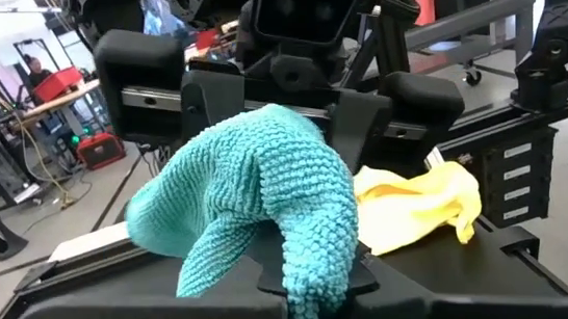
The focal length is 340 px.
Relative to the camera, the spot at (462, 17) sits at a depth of 2.089 m.
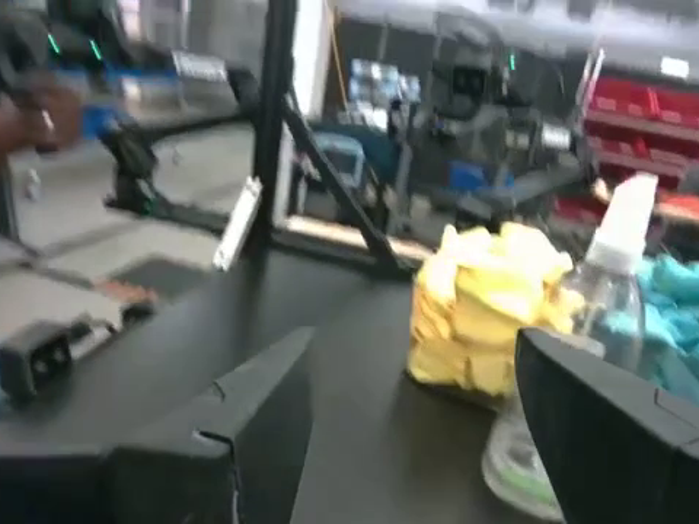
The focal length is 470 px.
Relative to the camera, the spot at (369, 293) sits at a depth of 0.679 m.
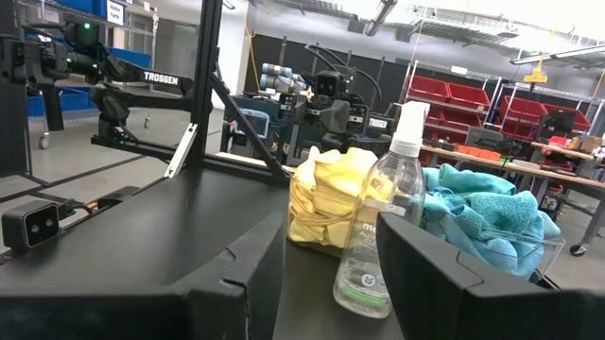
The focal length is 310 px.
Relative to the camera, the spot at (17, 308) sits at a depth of 0.033 m.
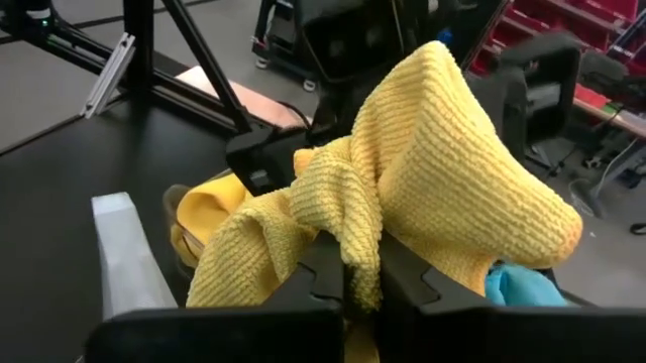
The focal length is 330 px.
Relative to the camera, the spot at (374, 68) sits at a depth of 0.174 m.
